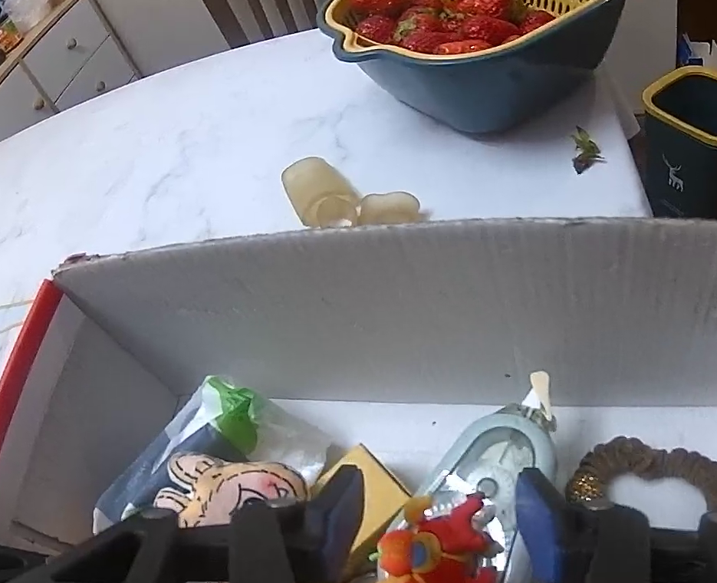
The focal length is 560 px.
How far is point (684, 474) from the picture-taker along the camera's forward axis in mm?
183

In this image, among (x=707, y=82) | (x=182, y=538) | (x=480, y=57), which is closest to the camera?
(x=182, y=538)

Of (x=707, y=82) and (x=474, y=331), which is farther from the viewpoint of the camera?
(x=707, y=82)

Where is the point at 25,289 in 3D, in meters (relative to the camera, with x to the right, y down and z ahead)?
(-0.294, -0.009, 0.442)

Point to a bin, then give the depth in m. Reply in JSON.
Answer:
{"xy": [706, 146], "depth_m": 0.897}

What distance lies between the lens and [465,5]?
35.8 centimetres

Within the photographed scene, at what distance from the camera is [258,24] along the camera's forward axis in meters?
1.154

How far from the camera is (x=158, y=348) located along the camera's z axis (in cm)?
25.9

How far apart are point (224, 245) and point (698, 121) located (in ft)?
3.862

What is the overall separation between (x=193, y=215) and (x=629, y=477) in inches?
13.00

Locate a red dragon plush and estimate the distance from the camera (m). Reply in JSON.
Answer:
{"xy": [435, 571], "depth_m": 0.158}

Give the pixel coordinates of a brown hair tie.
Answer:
(653, 469)

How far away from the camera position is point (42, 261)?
45.6cm

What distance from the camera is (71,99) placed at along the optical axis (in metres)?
1.134

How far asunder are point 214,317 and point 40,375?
8.2 cm

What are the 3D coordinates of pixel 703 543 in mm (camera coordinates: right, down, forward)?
(54, 40, 72)

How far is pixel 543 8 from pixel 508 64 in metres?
0.144

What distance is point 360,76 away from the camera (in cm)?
43.6

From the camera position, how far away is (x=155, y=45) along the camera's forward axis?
4.263ft

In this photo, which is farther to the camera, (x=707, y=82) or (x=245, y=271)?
(x=707, y=82)
